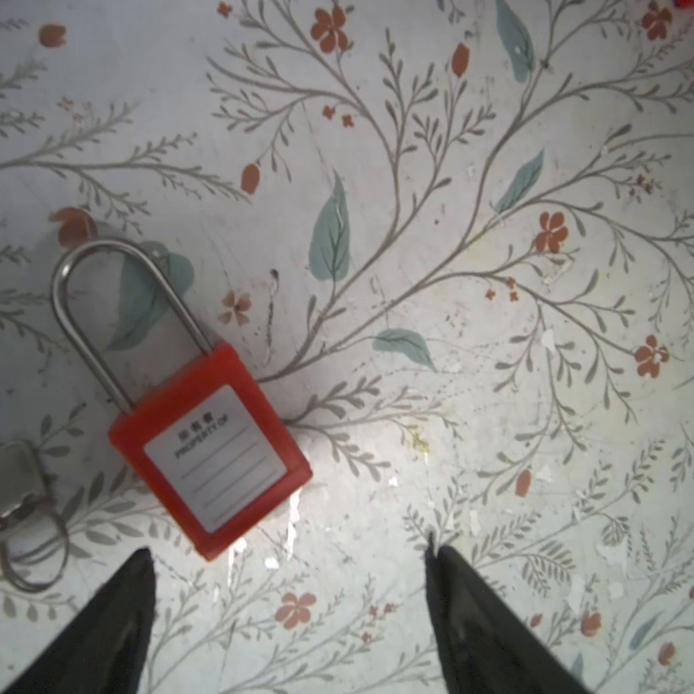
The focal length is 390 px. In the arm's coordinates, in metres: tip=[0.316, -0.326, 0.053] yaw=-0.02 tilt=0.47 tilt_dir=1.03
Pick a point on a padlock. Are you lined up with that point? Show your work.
Padlock: at (211, 457)
Where the gripper would land: (259, 501)
Gap right in the picture ≈ -0.016 m
Gap up in the picture ≈ 0.023 m
Picture right, in the arm's axes = (cos(yaw), sin(yaw)) = (cos(-0.02), sin(-0.02)) = (1.000, -0.020)
Picture up, in the arm's axes = (-sin(yaw), cos(yaw)) = (0.020, 1.000)
Move = gap right × picture right + gap up × picture up = -0.016 × (1.000, -0.020) + 0.023 × (0.020, 1.000) = (-0.016, 0.023) m
Goal = tip + move = (0.316, -0.326) + (-0.016, 0.023) = (0.300, -0.303) m
Distance to move = √((-0.016)² + 0.023²) = 0.028 m
Lined up (within 0.02 m)? 0.028 ≥ 0.02, so no
